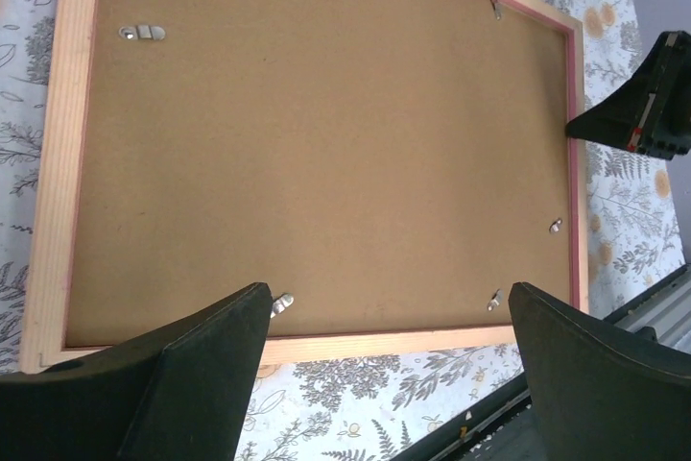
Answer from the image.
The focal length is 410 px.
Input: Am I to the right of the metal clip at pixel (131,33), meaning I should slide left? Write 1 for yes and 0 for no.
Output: 1
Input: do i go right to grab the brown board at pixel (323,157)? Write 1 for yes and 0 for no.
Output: 0
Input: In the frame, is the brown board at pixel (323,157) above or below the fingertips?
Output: In the frame, the brown board at pixel (323,157) is above the fingertips.
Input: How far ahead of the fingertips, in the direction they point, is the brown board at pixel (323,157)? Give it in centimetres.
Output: 15.2 cm from the fingertips.
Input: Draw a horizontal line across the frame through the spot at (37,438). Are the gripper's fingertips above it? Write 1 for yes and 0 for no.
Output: 1.
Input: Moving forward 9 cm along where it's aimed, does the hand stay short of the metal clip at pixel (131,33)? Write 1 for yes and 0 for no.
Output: 1
